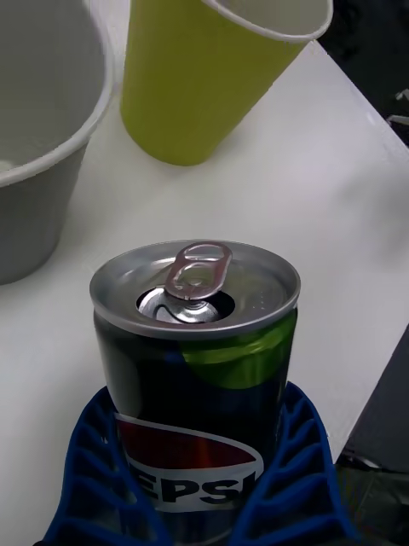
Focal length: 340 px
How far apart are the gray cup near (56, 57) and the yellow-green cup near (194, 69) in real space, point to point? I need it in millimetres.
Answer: 132 mm.
